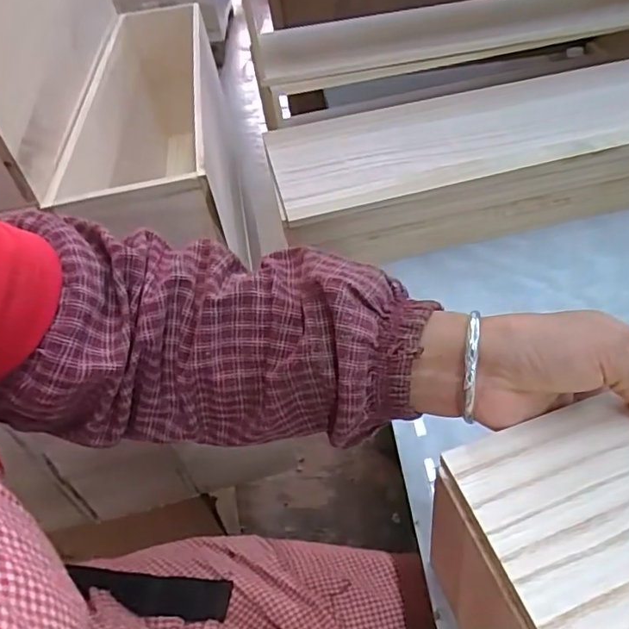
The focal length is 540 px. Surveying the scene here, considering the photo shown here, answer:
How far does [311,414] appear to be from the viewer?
316mm

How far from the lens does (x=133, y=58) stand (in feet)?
2.92

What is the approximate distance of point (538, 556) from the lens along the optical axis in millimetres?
217

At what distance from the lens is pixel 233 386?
0.30 meters

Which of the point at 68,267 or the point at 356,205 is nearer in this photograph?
the point at 68,267

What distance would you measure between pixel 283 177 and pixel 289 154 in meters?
0.05

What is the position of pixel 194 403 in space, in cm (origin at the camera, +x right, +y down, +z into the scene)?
(-6.6, 5.0, 31.2)

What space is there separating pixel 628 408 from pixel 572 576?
9.6cm

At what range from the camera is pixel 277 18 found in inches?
32.39

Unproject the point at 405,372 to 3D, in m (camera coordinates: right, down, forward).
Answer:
(0.047, 0.029, 0.272)

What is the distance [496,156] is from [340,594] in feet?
1.38

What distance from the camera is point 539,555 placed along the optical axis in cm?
21.7

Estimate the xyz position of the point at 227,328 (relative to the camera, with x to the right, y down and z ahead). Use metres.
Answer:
(-0.046, 0.007, 0.296)

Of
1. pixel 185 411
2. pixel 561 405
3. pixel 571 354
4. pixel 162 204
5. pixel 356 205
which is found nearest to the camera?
pixel 571 354

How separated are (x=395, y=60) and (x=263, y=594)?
0.57m

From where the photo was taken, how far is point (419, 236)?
0.55m

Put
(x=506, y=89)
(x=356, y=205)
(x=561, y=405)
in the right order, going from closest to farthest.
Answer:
(x=561, y=405) < (x=356, y=205) < (x=506, y=89)

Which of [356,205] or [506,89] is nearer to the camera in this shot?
[356,205]

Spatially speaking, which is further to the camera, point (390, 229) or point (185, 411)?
point (390, 229)

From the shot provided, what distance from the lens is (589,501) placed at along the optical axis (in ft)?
0.76

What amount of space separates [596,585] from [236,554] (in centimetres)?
30.7

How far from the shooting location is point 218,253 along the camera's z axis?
0.31 meters

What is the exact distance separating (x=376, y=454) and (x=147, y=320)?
0.96 meters
